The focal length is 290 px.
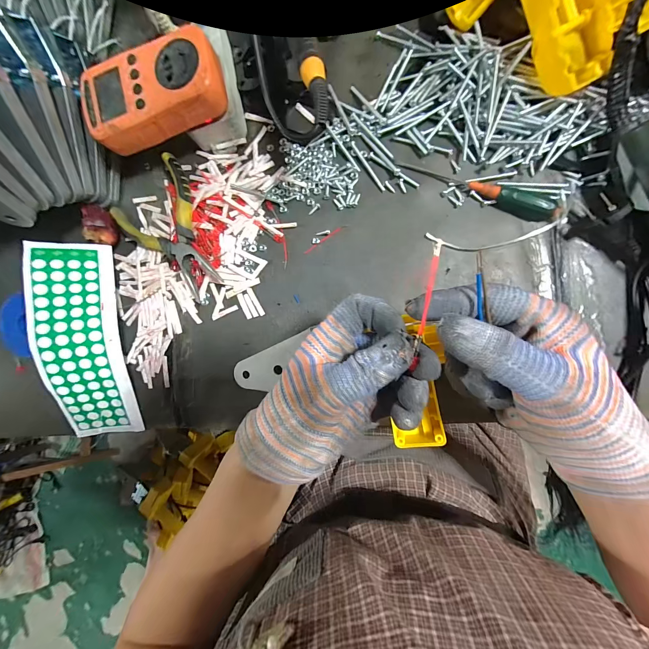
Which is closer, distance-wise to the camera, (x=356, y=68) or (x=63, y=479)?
(x=356, y=68)

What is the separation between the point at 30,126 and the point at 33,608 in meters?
2.056

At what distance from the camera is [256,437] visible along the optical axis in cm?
17.5

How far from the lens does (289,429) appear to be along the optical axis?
16.6cm

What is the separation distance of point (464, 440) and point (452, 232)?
0.254m

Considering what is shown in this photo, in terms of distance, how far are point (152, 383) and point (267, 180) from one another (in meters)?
0.255

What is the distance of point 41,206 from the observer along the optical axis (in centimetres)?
27.9

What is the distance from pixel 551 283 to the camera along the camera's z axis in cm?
26.0

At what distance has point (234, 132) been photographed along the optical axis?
0.964ft

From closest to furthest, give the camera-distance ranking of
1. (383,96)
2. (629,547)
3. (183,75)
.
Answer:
(629,547) → (183,75) → (383,96)

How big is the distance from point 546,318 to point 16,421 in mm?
813

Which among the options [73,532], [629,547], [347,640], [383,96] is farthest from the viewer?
[73,532]

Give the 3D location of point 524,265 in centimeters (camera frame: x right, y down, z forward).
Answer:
(18.3, -5.4, 26.5)

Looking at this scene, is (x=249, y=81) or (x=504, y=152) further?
(x=249, y=81)

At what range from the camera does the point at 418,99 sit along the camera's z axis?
268 mm

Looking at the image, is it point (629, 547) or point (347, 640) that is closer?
point (347, 640)

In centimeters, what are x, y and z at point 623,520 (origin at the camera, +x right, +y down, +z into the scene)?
(17.7, 11.6, 17.2)

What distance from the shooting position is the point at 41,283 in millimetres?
281

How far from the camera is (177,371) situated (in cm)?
32.2

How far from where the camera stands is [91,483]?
4.032 ft

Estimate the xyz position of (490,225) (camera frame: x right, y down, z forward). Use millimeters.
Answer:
(154, -92, 269)

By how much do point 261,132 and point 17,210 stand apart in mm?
234

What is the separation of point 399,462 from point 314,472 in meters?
0.151
